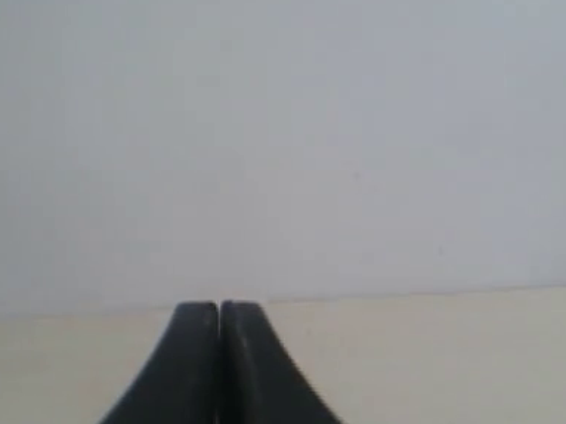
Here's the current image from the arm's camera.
Q: camera-to-spot at [374, 232] minus camera-to-cream counter at [516, 401]?
A: My estimate is 13.4 cm.
Q: Estimate the camera's range to the spot at [27, 21].
A: Depth: 57.9 cm.
Q: Find the depth of the spot at [504, 130].
A: 66.1 cm from the camera.
